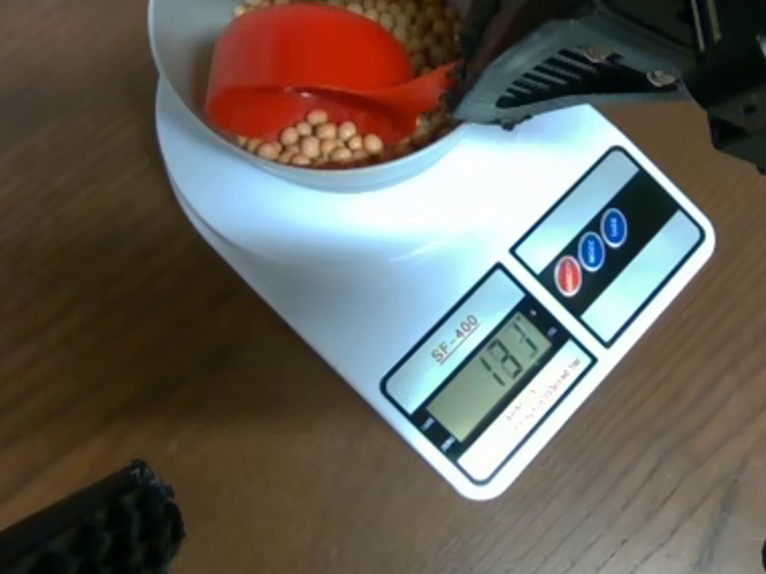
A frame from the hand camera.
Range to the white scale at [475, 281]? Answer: 257 mm.
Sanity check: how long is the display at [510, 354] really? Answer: Approximately 51 mm.
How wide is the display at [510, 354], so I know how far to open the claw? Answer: 19 mm, roughly.
